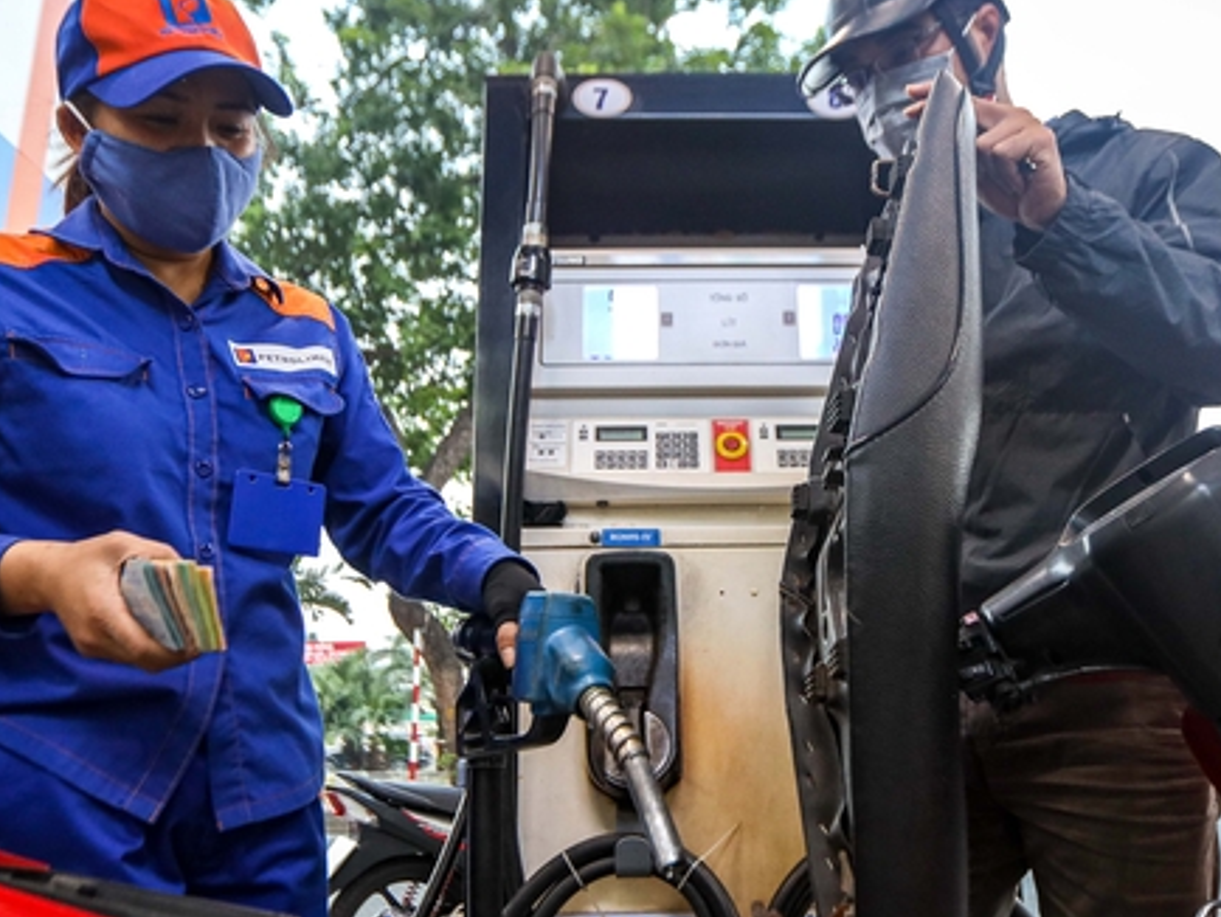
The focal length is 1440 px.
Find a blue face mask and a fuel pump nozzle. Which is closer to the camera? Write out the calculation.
Blue face mask: pixel (170, 189), depth: about 144.4 cm
Fuel pump nozzle: pixel (592, 699), depth: about 122.6 cm
Comparison: 122.6 < 144.4
Closer: fuel pump nozzle
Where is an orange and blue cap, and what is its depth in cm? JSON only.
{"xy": [156, 37], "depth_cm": 139.1}
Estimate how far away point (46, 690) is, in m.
1.266
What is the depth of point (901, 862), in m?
1.052
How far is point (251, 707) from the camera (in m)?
1.360
